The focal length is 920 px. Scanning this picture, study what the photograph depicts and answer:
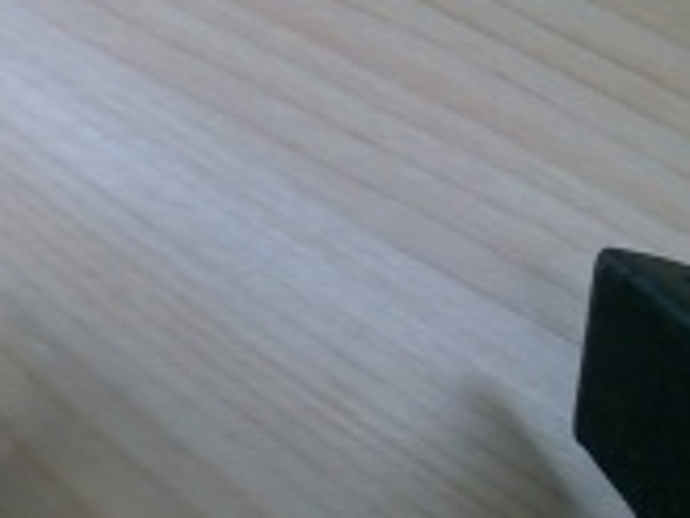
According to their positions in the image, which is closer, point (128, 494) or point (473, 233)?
point (128, 494)

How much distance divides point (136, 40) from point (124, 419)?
5.6 centimetres

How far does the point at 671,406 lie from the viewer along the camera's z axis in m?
0.083

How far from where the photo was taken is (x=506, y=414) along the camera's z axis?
4.60 inches

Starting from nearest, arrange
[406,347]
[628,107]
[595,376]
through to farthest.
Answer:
1. [595,376]
2. [406,347]
3. [628,107]

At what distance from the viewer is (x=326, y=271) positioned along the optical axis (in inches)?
4.74

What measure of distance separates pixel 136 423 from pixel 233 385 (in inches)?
0.50

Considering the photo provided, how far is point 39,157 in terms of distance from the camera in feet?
0.393

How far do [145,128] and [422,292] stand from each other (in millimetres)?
44

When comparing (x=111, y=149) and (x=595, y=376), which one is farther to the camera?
(x=111, y=149)

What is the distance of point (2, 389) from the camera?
0.106 metres

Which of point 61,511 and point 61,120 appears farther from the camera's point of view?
point 61,120

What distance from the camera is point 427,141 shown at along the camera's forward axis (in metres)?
0.131

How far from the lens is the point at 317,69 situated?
13.3cm

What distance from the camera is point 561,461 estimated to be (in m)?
0.116

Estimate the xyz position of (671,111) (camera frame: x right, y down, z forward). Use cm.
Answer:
(4.6, -2.1, 14.1)

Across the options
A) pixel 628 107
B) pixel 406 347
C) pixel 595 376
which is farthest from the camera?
pixel 628 107

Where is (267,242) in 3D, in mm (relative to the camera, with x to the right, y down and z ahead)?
(-11, -2, 121)

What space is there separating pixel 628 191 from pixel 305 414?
0.056 m

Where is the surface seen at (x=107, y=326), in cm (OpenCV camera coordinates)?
(-3.0, 0.8, 11.2)

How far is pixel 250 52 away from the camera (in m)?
0.133
